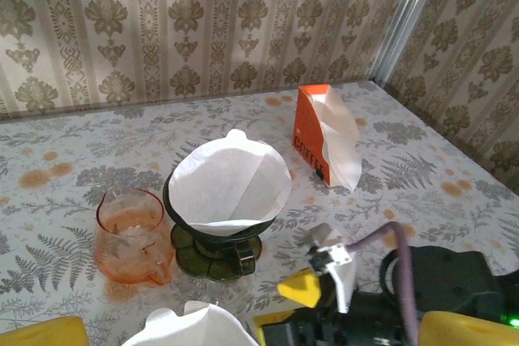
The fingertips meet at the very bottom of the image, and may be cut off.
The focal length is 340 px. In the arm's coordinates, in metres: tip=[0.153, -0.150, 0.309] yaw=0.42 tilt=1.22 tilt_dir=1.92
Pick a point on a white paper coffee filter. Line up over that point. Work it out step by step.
White paper coffee filter: pixel (231, 185)
Going straight down, the gripper lands: below the image
Offset right in the image ≈ 0.006 m
Offset up in the image ≈ 0.197 m
Image right, in the arm's axes = (cos(yaw), sin(yaw)) = (cos(0.42), sin(0.42)) = (0.913, 0.408)
Image up, in the arm's axes = (-sin(yaw), cos(yaw)) = (-0.408, 0.913)
Move = offset right × image right + offset up × image up = 0.006 × (0.913, 0.408) + 0.197 × (-0.408, 0.913) = (-0.075, 0.182) m
Target = tip + move = (0.153, -0.150) + (-0.075, 0.182) = (0.078, 0.032) m
Distance to move = √((-0.075)² + 0.182²) = 0.197 m
Already lined up (within 0.02 m)? 0.197 ≥ 0.02, so no
